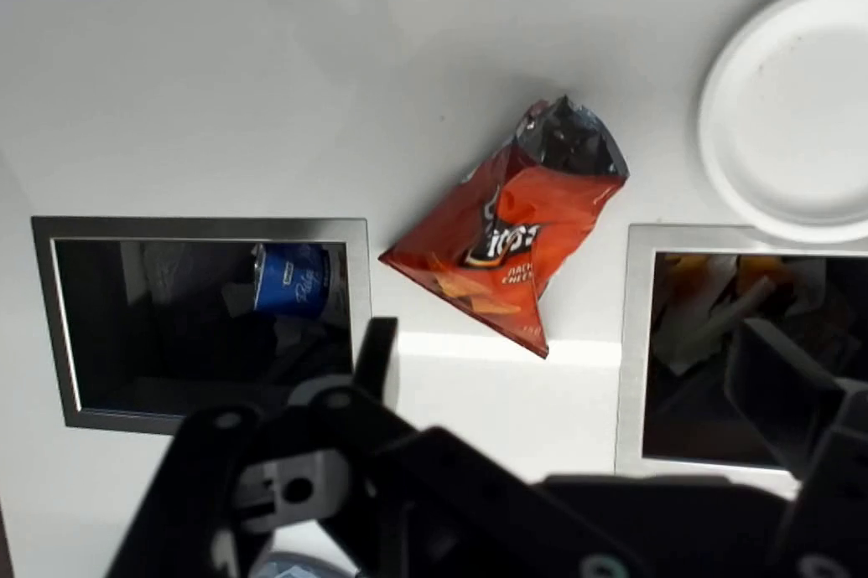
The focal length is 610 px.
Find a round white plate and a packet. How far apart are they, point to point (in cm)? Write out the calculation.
Round white plate: pixel (839, 110), depth ≈ 36.7 cm
Packet: pixel (485, 252), depth ≈ 34.1 cm
Offset across the image ≈ 23.0 cm
Depth offset = 36.7 - 34.1 = 2.6 cm
Straight-line distance = √(offset across the image² + depth offset²) = √(23.0² + 2.6²) = 23.1 cm
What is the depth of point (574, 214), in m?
0.339
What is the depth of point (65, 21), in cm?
45.5
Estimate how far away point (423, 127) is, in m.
0.421
